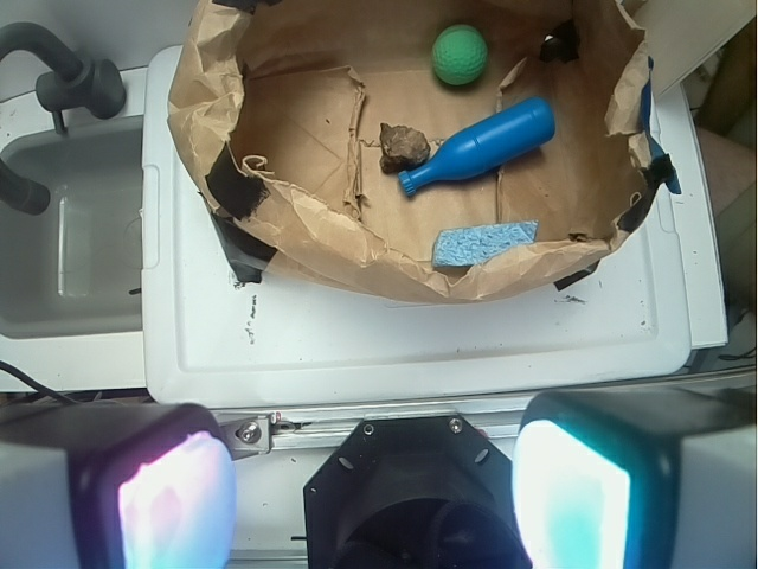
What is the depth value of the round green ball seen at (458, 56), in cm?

26.6

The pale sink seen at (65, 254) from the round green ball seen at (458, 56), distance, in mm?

408

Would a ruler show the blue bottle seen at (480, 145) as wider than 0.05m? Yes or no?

no

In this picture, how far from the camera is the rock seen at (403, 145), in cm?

26.5

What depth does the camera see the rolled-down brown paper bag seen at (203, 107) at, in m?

0.204

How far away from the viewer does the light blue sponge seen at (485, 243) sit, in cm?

26.0

